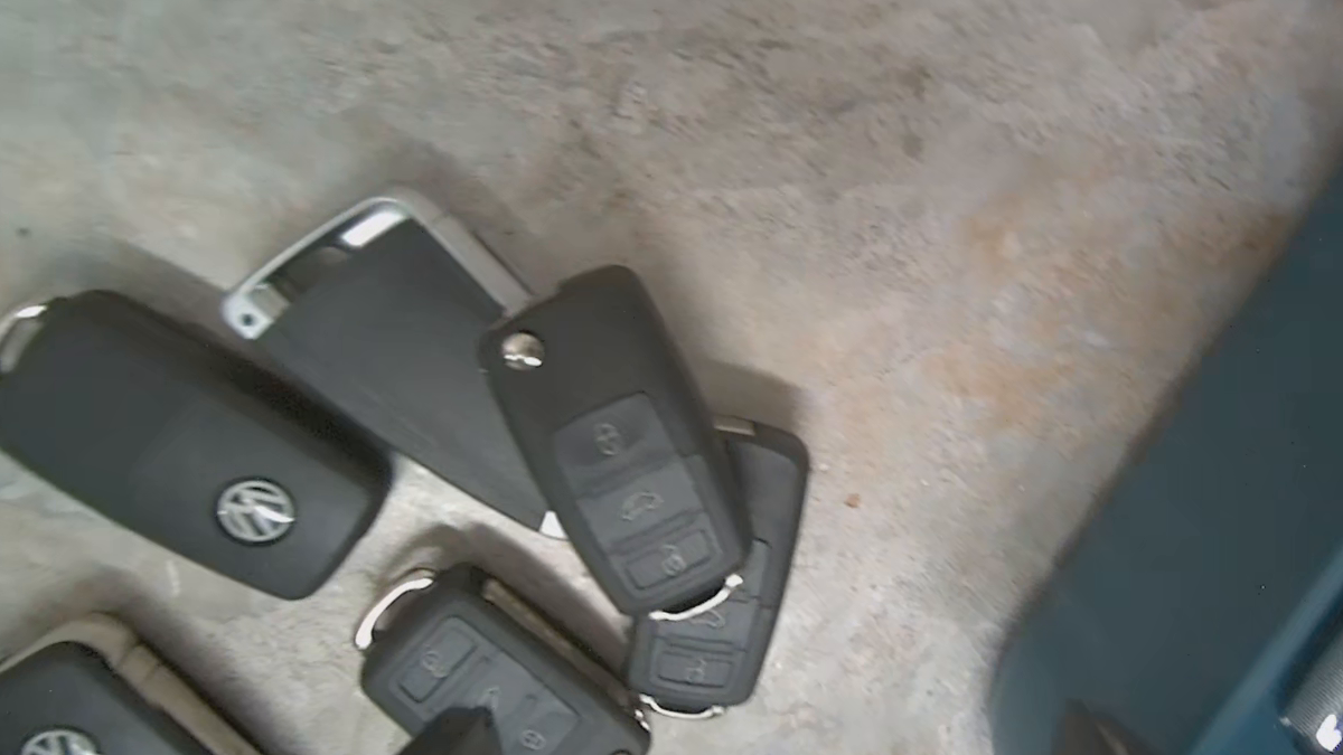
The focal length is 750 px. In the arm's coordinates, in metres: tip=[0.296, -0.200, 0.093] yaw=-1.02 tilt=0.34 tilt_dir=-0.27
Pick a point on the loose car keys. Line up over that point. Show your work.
Loose car keys: at (609, 441)
Spot straight below the gripper: (713, 525)
Error right in the picture ≈ -0.019 m
Error up in the picture ≈ 0.017 m
Picture right, in the arm's axes = (cos(yaw), sin(yaw)) = (cos(-1.02), sin(-1.02)) = (0.523, -0.852)
Picture up, in the arm's axes = (-sin(yaw), cos(yaw)) = (0.852, 0.523)
Move = error right · picture right + error up · picture up = -0.019 · (0.523, -0.852) + 0.017 · (0.852, 0.523) = (0.005, 0.025) m
Target = tip + move = (0.296, -0.200) + (0.005, 0.025) = (0.301, -0.175) m
Distance to move = √(0.005² + 0.025²) = 0.025 m
Lined up to begin with (within 0.02 m)? 0.025 ≥ 0.02, so no
